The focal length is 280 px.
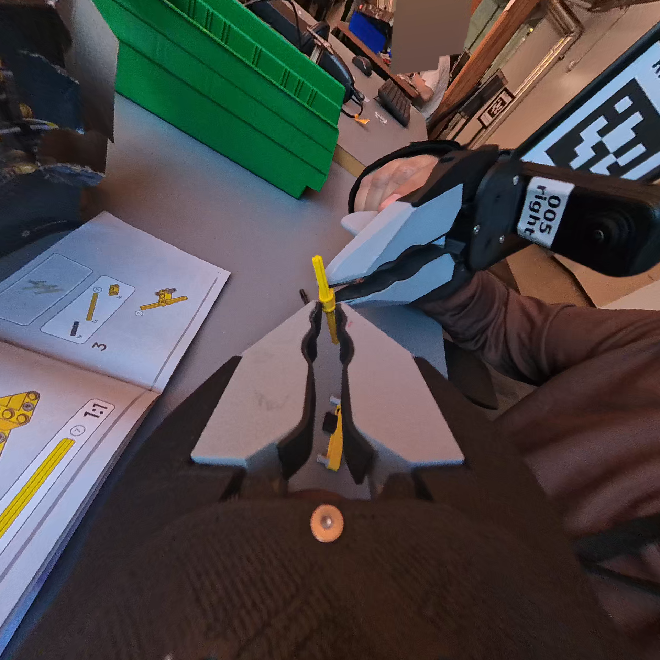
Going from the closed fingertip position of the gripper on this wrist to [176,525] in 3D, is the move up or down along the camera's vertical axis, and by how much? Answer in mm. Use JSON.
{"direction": "down", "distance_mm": 50}

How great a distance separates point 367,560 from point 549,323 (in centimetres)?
43.0

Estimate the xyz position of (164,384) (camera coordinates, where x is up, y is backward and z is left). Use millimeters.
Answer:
(-33, -170, 102)

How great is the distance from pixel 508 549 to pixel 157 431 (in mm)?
78

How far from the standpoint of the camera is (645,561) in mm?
199

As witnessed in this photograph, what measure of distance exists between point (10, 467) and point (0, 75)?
15.7cm

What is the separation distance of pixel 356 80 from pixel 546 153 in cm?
68.9

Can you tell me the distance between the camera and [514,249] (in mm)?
923

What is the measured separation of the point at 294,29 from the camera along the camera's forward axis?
0.630 meters

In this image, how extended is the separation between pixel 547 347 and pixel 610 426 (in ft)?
0.423

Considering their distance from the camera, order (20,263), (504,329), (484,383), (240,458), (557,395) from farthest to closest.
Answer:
(484,383) > (504,329) > (557,395) > (20,263) > (240,458)

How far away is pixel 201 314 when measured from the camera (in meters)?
0.211

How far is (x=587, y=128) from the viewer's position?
0.567 meters

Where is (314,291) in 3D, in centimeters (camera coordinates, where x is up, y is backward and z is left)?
(4.1, -29.7, 1.6)

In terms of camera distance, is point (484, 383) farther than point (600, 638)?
Yes

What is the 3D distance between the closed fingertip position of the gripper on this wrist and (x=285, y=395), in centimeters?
8.1

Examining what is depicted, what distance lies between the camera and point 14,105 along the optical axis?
0.125 meters

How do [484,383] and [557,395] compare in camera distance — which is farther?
[484,383]

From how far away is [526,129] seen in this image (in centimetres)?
435.3

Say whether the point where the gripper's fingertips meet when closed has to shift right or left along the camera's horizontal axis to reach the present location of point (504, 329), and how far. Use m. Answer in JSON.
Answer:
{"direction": "right", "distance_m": 0.255}

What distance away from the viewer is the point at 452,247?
19.3 cm

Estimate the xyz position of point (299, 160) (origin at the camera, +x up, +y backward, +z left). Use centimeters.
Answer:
(20.7, -33.7, 3.7)

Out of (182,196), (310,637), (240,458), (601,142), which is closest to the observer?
(310,637)

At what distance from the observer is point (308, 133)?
0.312m

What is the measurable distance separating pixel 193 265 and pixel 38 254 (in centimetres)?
9.0

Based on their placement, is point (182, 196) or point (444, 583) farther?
point (182, 196)

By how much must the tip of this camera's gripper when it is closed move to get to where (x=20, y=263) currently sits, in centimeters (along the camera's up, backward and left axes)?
(2.5, -1.6, 18.9)
